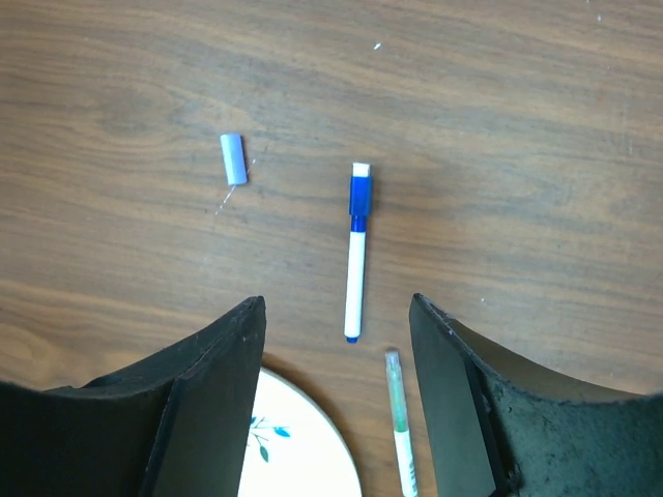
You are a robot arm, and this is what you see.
What's the left-right separation from the fingertips to the blue cap at (231,140), in centimetres? Roughly is fine. Use a full sentence. To line the gripper up with the blue cap at (231,140), it needs to move 6 centimeters left.
For alignment with the round cream plate at (297,456), what lateral step should the arm take, in centimetres? Roughly is fine. Use a full sentence. The left-right offset of the round cream plate at (297,456) with respect to the end effector is 3 centimeters left.
If the gripper moves 6.5 centimeters in the direction it points, is it still short of the blue cap at (231,140), or not? yes
